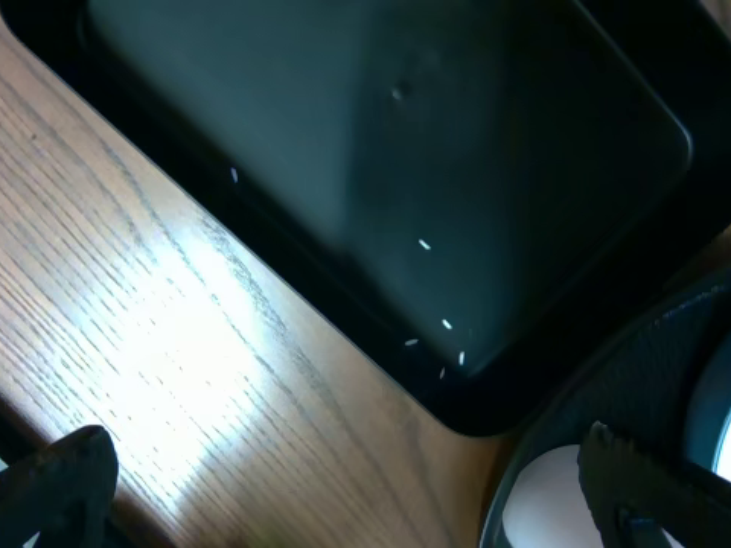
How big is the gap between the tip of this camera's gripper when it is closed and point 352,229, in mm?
150

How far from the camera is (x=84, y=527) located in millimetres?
83

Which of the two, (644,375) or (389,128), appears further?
(644,375)

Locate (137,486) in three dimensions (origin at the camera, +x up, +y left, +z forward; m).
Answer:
(-0.112, 0.120, 0.255)

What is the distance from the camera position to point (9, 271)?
0.750ft

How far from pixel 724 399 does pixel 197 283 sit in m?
0.24

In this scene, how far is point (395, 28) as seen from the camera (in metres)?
0.22

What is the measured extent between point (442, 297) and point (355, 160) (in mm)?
78

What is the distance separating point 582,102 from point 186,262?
0.658ft

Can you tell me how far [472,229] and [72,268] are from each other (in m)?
0.19

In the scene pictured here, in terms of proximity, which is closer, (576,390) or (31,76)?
(31,76)

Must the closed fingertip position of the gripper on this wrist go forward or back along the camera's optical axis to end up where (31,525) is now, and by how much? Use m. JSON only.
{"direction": "back", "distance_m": 0.026}

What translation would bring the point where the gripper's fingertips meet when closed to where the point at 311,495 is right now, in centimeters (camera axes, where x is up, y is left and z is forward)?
(-8.4, 2.5, 16.7)

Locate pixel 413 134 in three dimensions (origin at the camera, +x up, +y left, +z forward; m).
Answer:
(0.064, -0.022, 0.228)

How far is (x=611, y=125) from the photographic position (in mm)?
234

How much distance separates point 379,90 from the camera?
0.734ft

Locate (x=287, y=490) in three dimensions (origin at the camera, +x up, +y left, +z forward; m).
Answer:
(-0.115, 0.042, 0.261)

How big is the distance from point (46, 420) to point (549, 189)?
0.27 metres

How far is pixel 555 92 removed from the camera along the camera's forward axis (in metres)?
0.23

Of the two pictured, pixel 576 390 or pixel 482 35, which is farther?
pixel 576 390

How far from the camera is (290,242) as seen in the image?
0.23 meters

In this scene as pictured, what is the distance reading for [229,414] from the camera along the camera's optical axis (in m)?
0.25

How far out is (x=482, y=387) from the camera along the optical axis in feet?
0.81

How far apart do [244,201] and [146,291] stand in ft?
0.21

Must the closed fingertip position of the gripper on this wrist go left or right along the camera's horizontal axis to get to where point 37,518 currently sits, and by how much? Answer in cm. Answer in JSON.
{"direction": "left", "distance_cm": 4.4}
